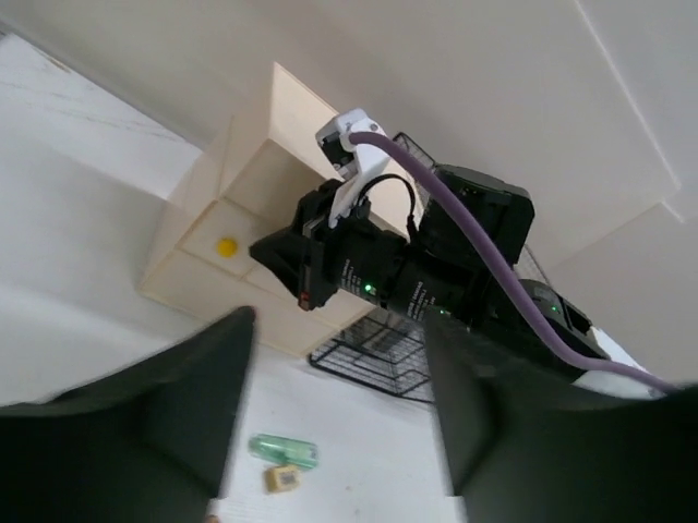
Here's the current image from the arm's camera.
How far to go forward till I'm level with the yellow knob?
roughly 19.9 centimeters
What is the lateral distance, with direction, from the gripper tips to the yellow knob?
11.8 centimeters left
